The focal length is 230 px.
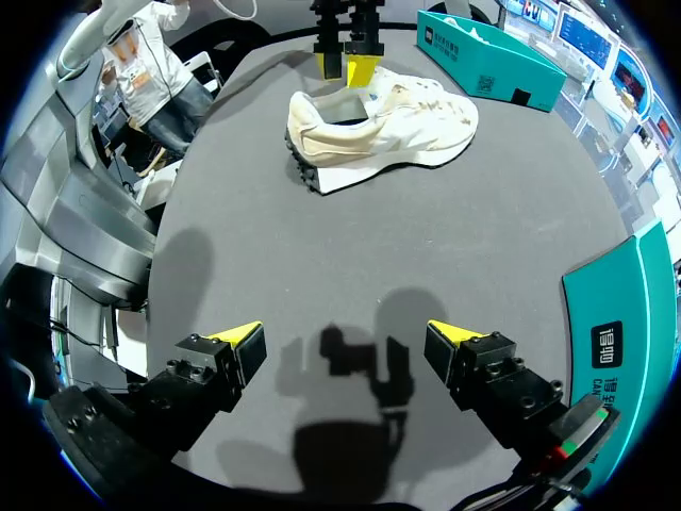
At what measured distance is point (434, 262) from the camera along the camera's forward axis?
0.763ft

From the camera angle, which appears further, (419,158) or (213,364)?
(419,158)

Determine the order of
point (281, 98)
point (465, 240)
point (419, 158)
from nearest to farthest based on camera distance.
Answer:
1. point (465, 240)
2. point (419, 158)
3. point (281, 98)

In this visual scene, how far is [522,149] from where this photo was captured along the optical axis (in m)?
0.286

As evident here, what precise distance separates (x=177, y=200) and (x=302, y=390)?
1.191 ft

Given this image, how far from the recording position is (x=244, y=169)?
0.317m

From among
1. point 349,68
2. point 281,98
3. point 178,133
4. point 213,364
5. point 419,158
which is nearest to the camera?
point 213,364

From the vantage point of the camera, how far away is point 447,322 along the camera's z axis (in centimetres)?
20.6

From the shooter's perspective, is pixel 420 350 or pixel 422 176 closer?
pixel 420 350

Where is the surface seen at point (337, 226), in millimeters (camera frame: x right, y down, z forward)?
(-8, -22, 261)

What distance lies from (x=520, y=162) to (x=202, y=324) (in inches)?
20.95

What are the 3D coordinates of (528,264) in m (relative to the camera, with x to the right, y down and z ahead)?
(0.231, 0.024, 0.215)

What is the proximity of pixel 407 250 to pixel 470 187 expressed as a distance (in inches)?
5.24

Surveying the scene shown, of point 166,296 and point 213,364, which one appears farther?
point 166,296

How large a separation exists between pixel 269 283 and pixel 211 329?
3.90 inches

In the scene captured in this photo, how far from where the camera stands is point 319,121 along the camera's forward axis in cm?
20.1

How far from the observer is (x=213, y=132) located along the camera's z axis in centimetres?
38.0

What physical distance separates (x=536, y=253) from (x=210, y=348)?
0.340 metres

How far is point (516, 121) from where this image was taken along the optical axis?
0.317 meters

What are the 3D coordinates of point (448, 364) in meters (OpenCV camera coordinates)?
(0.045, 0.052, 0.081)

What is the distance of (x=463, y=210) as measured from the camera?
0.252 meters

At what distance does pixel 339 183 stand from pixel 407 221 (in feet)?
0.307

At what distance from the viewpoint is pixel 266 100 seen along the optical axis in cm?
39.9
